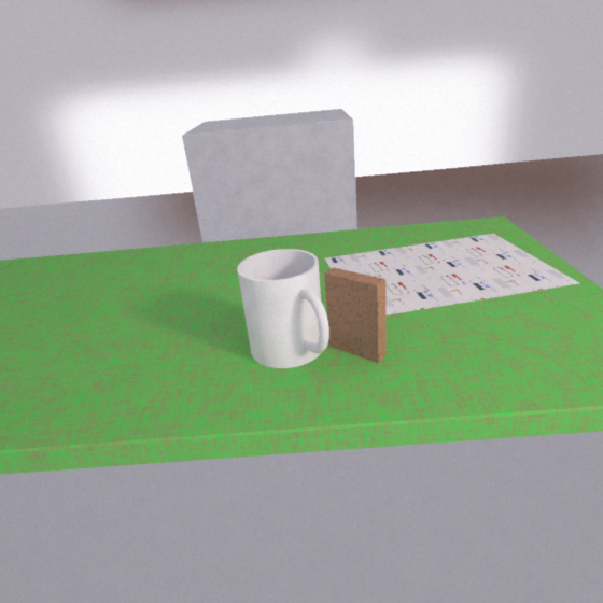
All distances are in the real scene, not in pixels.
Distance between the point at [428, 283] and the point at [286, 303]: 10 inches
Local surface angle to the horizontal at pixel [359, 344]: 90 degrees
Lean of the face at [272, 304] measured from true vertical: 0 degrees
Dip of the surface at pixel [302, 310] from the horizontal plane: 90 degrees
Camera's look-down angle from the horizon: 27 degrees
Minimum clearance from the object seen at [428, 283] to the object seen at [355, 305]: 2 inches
